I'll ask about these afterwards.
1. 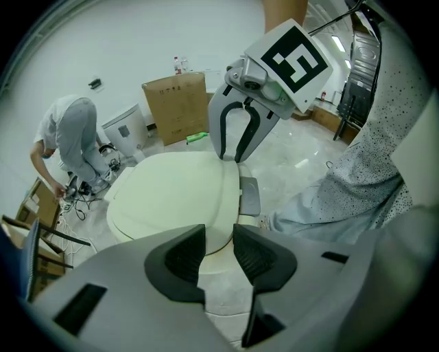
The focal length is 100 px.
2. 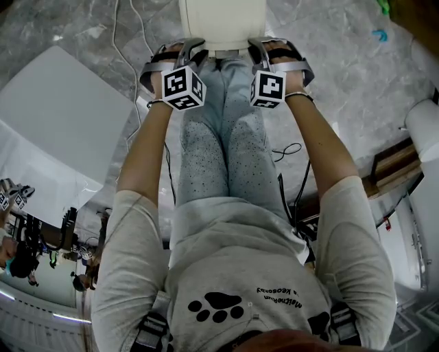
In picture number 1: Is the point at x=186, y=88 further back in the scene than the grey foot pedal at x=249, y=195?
yes
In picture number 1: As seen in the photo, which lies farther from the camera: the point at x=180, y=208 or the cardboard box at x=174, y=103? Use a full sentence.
Of the point at x=180, y=208 and the cardboard box at x=174, y=103, the one sitting further away is the cardboard box at x=174, y=103.
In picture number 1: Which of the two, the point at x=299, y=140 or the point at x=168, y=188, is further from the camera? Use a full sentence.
Seen from the camera, of the point at x=299, y=140 and the point at x=168, y=188 the further one is the point at x=299, y=140.
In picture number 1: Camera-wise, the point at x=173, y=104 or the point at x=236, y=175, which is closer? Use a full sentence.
Weighing the point at x=173, y=104 against the point at x=236, y=175 for camera distance, the nearer is the point at x=236, y=175.
